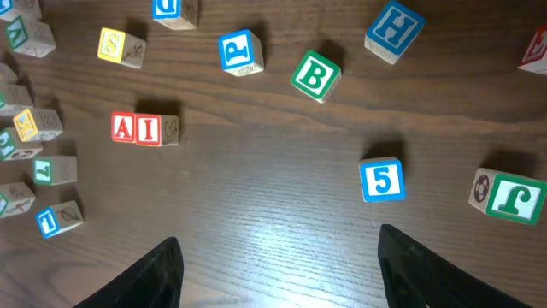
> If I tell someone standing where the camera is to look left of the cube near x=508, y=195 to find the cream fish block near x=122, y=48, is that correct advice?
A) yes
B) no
A
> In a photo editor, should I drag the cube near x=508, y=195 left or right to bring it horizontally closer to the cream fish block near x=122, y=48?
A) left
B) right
A
